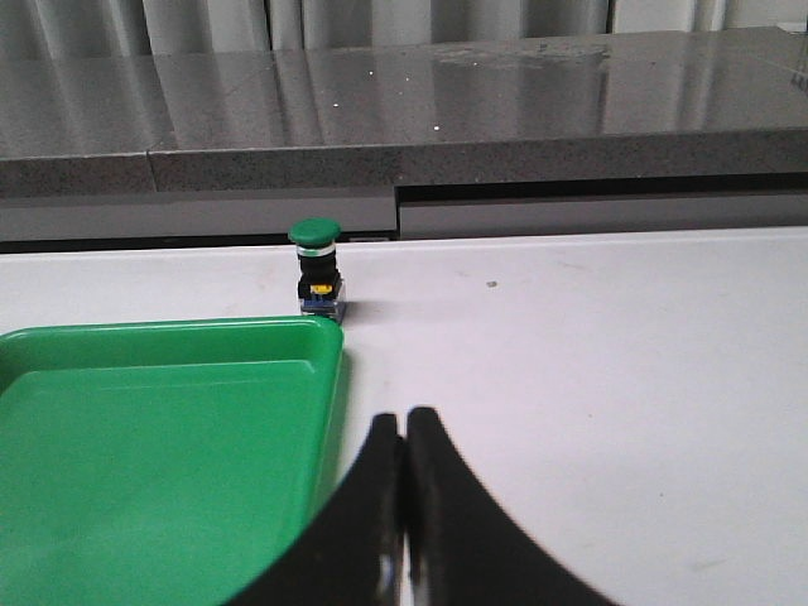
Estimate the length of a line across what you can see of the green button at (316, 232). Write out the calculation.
True span ≈ 3.6 cm
Edges: (289, 232), (340, 232)
Span in the image = 340 − 289 = 51 px
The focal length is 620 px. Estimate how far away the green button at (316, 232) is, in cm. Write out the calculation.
Distance = focal length × true span / span in the image = 620 × 3.6 / 51 = 43.8 cm
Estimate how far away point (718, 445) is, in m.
0.350
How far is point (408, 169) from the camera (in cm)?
56.6
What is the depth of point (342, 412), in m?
0.390
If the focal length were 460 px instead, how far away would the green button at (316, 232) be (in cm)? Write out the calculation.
Distance = focal length × true span / span in the image = 460 × 3.6 / 51 = 32.5 cm
